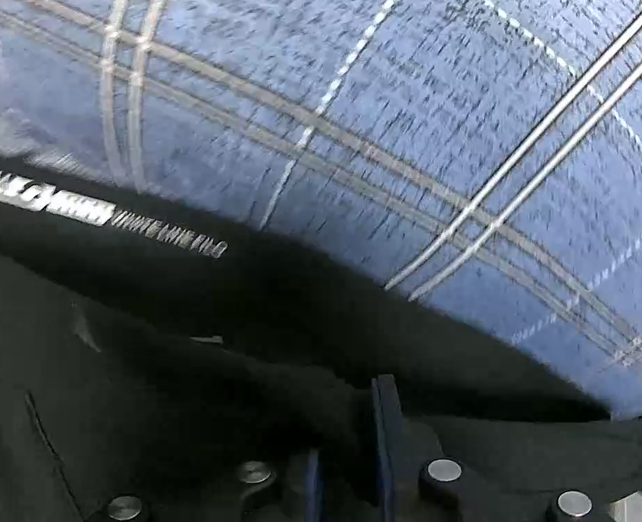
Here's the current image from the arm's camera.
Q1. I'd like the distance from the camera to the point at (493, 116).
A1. Around 0.142 meters.

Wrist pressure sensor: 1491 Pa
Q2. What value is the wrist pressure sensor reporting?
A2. The wrist pressure sensor reports 1491 Pa.

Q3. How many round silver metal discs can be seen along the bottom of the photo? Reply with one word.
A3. Four

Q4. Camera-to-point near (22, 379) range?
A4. Around 0.112 meters.

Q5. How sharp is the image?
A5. Somewhat soft and grainy

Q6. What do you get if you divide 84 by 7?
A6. Dividing 84 by 7 gives 12.

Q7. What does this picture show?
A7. It shows a close-up of blue plaid fabric next to black material with pale lettering on it, with dark gripper parts along the bottom edge.

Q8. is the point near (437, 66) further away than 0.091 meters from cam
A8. Yes.

